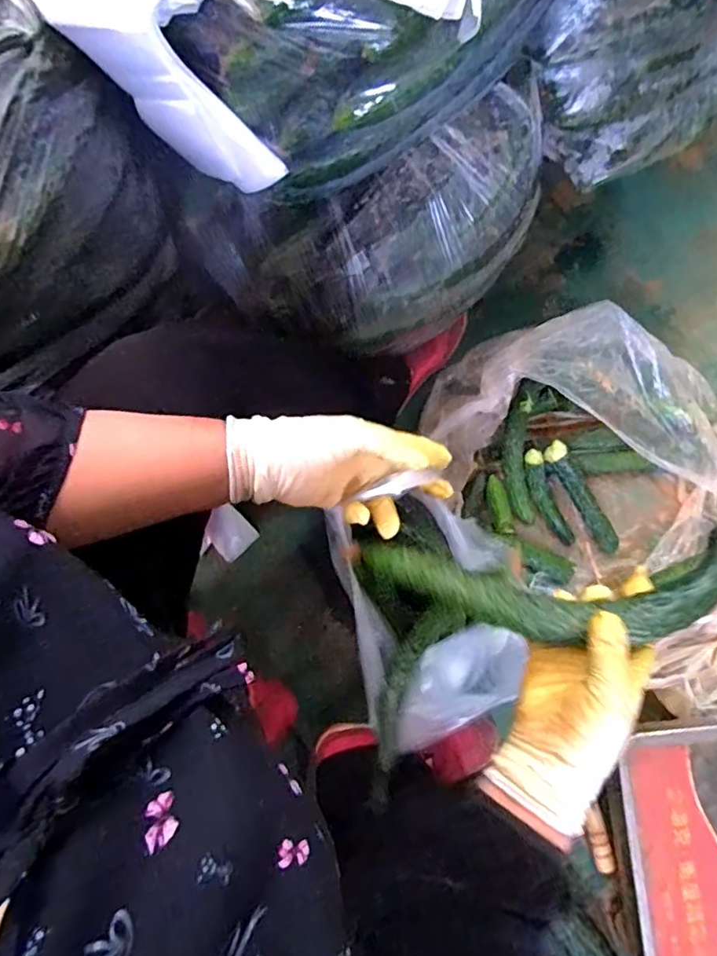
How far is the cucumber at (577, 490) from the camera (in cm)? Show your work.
Opposite edges: (550, 445), (614, 553)
Physical size ≈ 17.5 cm
Size in pixels = √((614 - 550)² + (553 - 445)²) = 126 px
Focal length ≈ 550 px
Distance = focal length × physical size / size in pixels = 550 × 17.5 / 126 = 76.4 cm
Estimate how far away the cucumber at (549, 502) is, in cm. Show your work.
Opposite edges: (531, 448), (569, 546)
Physical size ≈ 14.7 cm
Size in pixels = √((569 - 531)² + (546 - 448)²) = 105 px
Distance = focal length × physical size / size in pixels = 550 × 14.7 / 105 = 77.0 cm
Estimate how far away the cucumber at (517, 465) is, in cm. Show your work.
Opposite edges: (520, 390), (523, 522)
Physical size ≈ 18.6 cm
Size in pixels = √((523 - 520)² + (522 - 390)²) = 132 px
Distance = focal length × physical size / size in pixels = 550 × 18.6 / 132 = 77.5 cm
